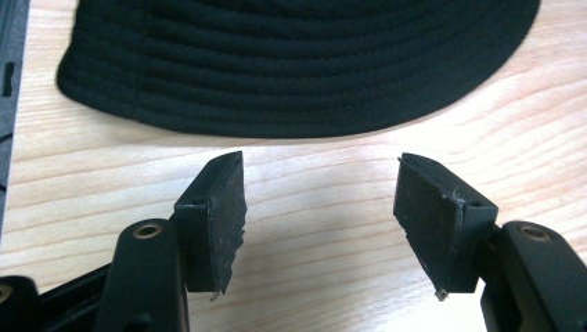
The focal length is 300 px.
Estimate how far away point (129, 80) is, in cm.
12.1
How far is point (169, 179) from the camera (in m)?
0.131
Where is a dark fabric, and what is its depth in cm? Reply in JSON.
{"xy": [249, 68], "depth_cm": 13.0}
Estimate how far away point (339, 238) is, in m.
0.127
